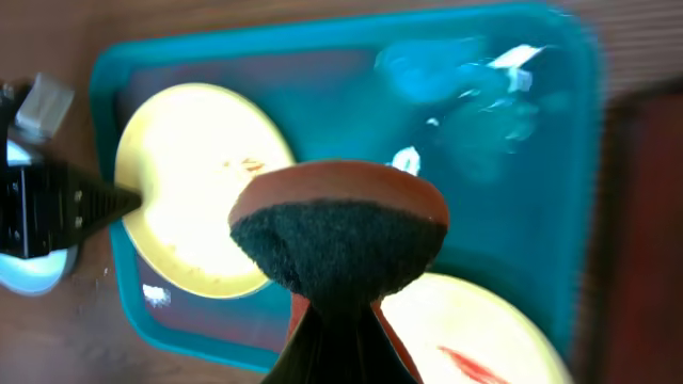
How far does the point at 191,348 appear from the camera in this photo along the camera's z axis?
1.178ft

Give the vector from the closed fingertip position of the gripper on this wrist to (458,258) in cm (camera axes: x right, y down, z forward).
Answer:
(9.0, 1.6, 16.4)

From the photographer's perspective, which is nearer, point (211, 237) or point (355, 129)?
point (355, 129)

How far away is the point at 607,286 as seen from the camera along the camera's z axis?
22.7 centimetres

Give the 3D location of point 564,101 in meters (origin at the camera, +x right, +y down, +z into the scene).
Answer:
(0.143, -0.056, 0.217)

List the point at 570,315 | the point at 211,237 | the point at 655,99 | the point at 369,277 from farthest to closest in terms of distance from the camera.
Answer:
the point at 211,237 > the point at 570,315 > the point at 655,99 > the point at 369,277

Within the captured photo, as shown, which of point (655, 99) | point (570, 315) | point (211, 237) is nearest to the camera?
point (655, 99)

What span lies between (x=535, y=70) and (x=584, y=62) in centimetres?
2.6

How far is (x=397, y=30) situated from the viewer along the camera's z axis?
24.0cm

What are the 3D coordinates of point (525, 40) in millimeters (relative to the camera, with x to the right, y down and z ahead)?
(119, -96, 218)

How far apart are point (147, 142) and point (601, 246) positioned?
1.245ft

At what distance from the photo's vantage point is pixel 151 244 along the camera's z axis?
0.352m

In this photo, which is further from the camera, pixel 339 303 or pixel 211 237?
pixel 211 237

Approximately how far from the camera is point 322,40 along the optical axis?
0.849ft

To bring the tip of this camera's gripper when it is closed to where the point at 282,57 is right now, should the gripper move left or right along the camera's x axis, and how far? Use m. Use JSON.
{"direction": "left", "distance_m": 0.044}

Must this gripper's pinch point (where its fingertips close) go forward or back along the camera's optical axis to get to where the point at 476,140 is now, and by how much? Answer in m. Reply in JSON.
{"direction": "forward", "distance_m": 0.144}

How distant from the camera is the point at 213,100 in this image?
298 millimetres

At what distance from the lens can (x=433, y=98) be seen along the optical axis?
0.795 ft

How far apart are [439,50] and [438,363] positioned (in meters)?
0.234

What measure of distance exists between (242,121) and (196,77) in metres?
0.059

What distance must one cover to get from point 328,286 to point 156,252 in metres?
0.334

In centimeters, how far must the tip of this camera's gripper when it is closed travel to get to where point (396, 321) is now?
19.9

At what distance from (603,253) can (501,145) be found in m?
0.096

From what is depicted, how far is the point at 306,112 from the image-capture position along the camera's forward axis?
0.902ft

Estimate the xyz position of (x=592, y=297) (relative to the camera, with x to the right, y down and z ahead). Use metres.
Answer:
(0.171, 0.072, 0.231)

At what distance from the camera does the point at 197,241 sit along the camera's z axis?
1.099 ft
